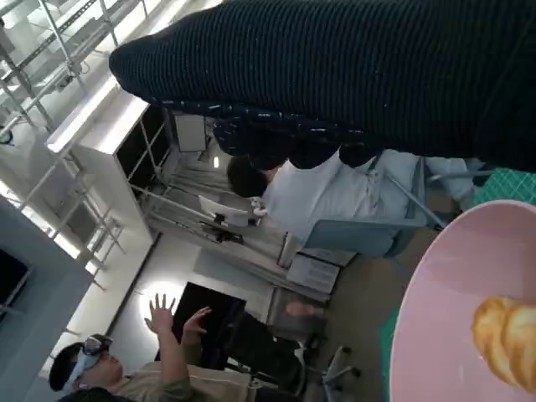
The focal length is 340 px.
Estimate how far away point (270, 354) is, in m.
2.599
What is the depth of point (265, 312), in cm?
436.2
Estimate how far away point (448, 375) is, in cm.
28.8
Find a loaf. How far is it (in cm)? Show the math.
Position in the image: (507, 335)
Endpoints: (504, 296), (504, 381)
Size in the image = 381 − 296 = 85 px
Physical size ≈ 5.6 cm
Distance = focal length × physical size / size in the image = 340 × 5.6 / 85 = 22.4 cm
